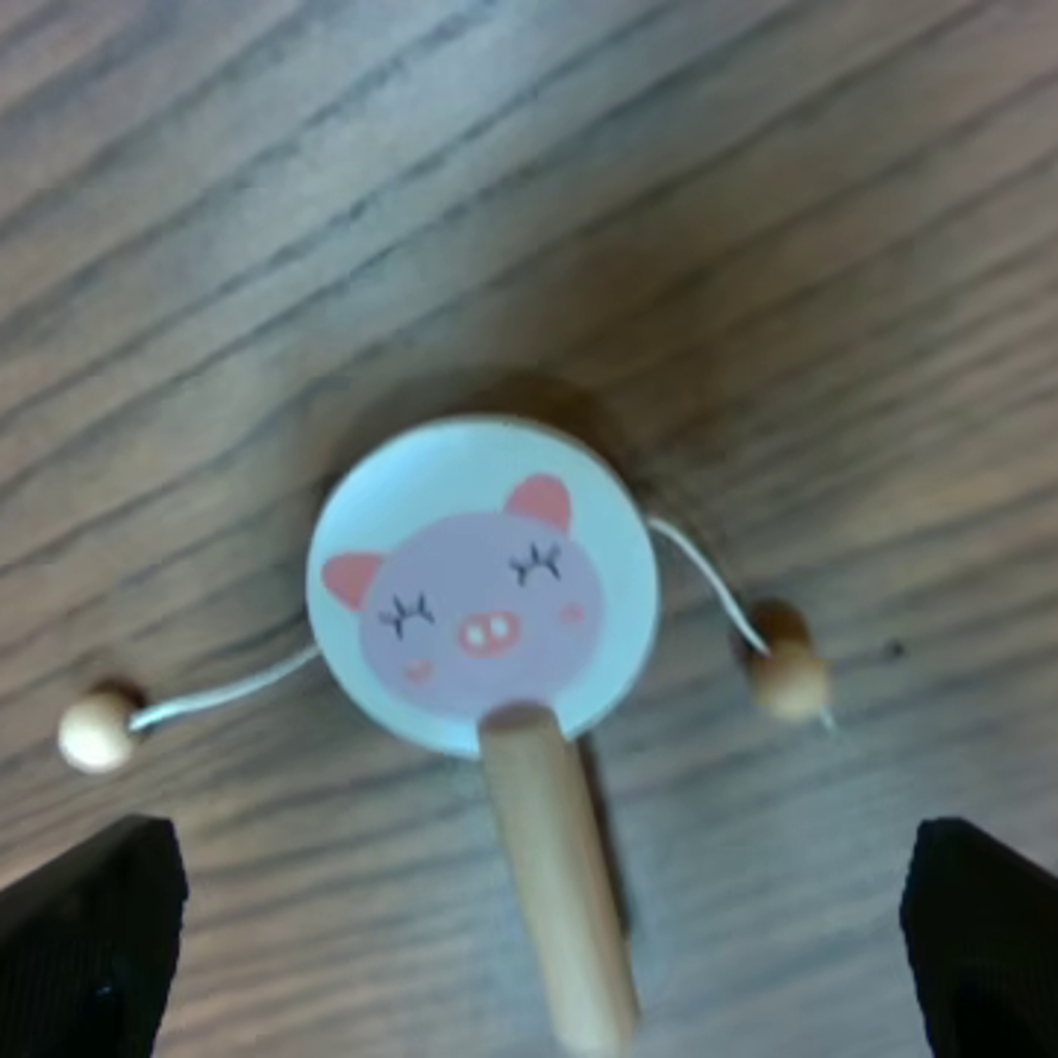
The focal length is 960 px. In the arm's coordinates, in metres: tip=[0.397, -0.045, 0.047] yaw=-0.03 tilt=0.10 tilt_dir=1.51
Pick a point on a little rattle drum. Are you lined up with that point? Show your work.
Little rattle drum: at (483, 592)
Where the gripper would land: (529, 665)
Gap right in the picture ≈ -0.006 m
Gap up in the picture ≈ 0.011 m
Picture right, in the arm's axes = (cos(yaw), sin(yaw)) = (cos(-0.03), sin(-0.03)) = (1.000, -0.030)
Picture up, in the arm's axes = (-sin(yaw), cos(yaw)) = (0.030, 1.000)
Move = gap right × picture right + gap up × picture up = -0.006 × (1.000, -0.030) + 0.011 × (0.030, 1.000) = (-0.006, 0.011) m
New position = tip + move = (0.397, -0.045) + (-0.006, 0.011) = (0.391, -0.034) m
Distance to move = √((-0.006)² + 0.011²) = 0.013 m
Lined up (within 0.02 m)? 0.013 < 0.02, so yes
